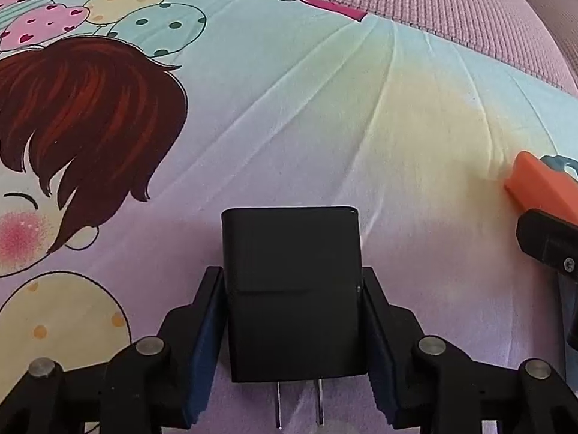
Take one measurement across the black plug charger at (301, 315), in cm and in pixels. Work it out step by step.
True size ~ 3.6 cm
Edge pixels: (229, 319), (359, 313)
Apparent size = sqrt((359 - 229)**2 + (319 - 313)**2) = 130 px
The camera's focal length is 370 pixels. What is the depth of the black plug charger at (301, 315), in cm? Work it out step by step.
Distance = focal length * true size / apparent size = 370 * 3.6 / 130 = 10.2 cm
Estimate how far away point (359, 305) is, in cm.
9.8
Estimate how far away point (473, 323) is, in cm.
12.2
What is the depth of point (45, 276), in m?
0.111
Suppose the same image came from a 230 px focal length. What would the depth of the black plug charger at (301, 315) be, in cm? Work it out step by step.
Distance = focal length * true size / apparent size = 230 * 3.6 / 130 = 6.4 cm
